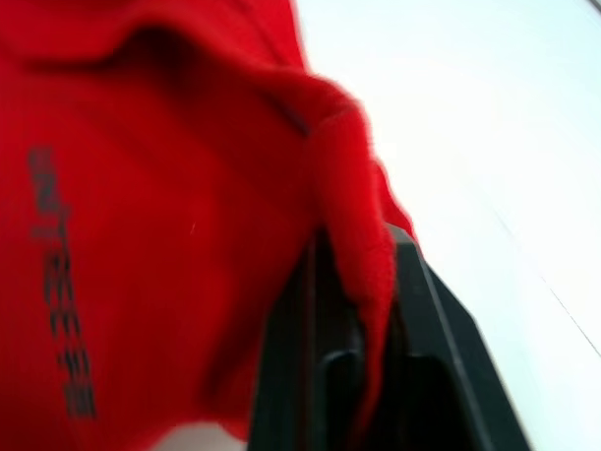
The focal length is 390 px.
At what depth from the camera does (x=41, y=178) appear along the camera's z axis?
0.091 meters

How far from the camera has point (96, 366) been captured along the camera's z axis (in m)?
0.078

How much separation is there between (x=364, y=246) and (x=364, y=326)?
12mm

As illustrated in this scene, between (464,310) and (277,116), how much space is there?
0.206ft

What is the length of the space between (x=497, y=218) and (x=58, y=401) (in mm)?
192

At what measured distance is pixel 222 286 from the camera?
87 mm

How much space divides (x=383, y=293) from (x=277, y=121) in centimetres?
5.6

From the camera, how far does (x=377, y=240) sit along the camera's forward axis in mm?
61

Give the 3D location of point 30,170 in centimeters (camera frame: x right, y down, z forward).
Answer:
(-6.5, -1.3, 9.1)

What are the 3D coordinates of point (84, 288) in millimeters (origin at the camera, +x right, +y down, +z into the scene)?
(-47, 14, 83)

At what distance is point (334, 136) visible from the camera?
64mm

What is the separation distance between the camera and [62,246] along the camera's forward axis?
86mm

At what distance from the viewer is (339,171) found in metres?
0.063

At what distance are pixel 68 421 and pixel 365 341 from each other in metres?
0.062

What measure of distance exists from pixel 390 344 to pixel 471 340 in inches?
0.48

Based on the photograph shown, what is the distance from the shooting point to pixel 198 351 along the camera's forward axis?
79mm

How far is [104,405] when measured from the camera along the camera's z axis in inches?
3.00

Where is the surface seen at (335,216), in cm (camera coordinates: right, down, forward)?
(0.6, -0.2, 6.3)
